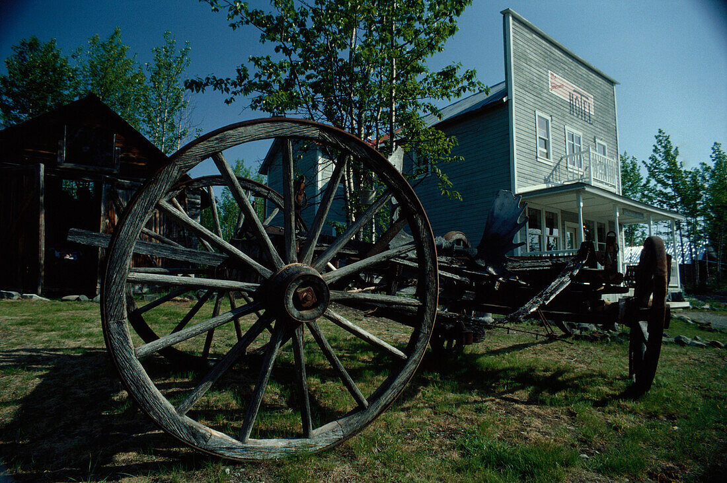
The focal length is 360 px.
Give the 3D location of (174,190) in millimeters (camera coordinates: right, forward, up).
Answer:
(-1698, 3219, 456)

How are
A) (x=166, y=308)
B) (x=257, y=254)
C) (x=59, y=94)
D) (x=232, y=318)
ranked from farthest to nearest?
(x=59, y=94), (x=166, y=308), (x=257, y=254), (x=232, y=318)

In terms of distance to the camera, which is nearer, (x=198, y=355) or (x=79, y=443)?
(x=79, y=443)

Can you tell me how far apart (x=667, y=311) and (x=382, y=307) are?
2598mm

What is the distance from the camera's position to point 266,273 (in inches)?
87.0

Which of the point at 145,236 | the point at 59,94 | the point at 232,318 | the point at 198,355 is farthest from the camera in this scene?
the point at 59,94

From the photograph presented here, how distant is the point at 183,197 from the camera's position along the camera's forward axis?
10.1 meters

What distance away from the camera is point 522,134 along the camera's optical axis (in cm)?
1260

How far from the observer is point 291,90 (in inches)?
364

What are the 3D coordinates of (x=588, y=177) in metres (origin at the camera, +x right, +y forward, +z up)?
(8.53, 13.61, 2.43)

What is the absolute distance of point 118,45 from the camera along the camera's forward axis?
2303 cm

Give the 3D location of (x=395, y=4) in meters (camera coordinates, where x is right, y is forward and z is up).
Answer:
(0.76, 8.52, 5.64)

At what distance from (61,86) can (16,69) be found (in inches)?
79.1

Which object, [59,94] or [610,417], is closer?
[610,417]

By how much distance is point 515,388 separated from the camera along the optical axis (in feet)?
12.1

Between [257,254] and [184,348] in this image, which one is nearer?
[257,254]

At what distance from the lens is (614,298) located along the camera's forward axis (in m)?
11.6

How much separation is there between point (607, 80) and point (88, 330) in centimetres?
2153

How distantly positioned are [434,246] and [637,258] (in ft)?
83.0

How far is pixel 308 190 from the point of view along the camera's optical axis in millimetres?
16766

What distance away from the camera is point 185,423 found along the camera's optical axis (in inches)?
73.8

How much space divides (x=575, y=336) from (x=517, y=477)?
17.1ft

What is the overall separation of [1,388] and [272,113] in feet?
23.7
